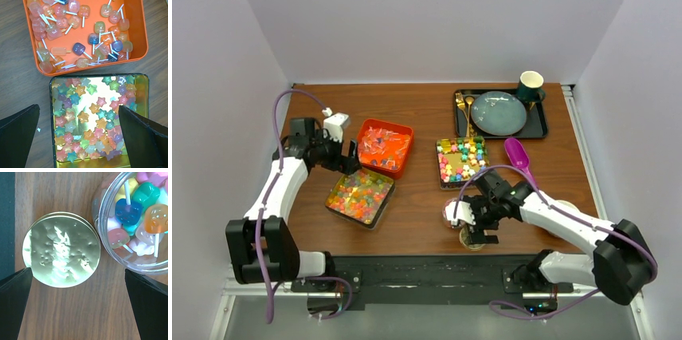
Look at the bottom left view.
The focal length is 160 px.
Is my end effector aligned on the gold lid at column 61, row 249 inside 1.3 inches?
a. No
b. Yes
b
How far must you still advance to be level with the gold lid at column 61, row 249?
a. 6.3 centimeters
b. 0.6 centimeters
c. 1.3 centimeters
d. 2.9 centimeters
d
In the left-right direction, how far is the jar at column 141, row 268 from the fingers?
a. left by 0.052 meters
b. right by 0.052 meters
b
